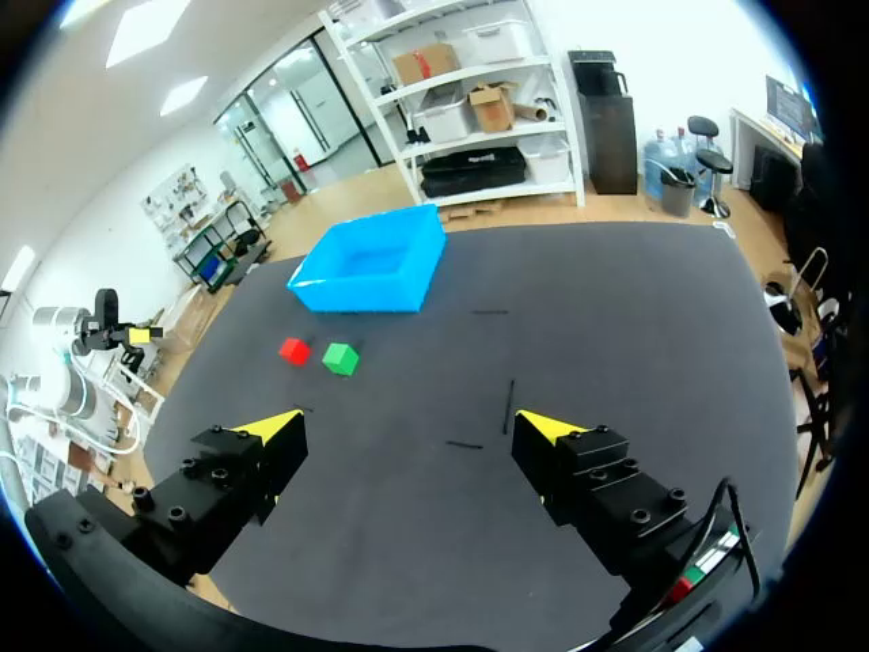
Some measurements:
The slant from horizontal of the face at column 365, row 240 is 85°.
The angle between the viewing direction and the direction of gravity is 43°.
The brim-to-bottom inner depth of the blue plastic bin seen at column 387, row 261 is 7.2 cm.
